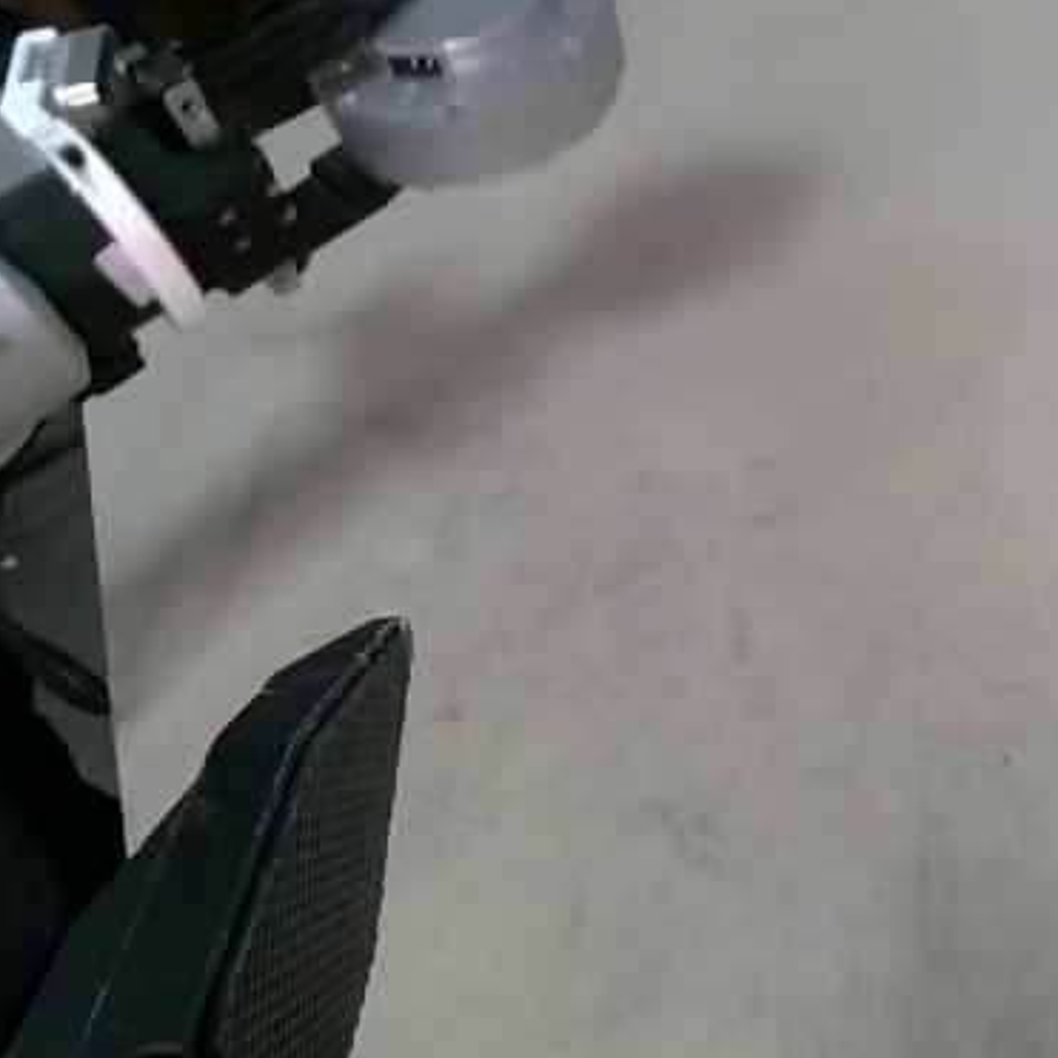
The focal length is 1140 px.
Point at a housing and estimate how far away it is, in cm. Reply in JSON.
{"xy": [466, 61], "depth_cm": 27.1}
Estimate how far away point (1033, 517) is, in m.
0.25
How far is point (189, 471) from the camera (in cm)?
39.5
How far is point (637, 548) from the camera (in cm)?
29.0
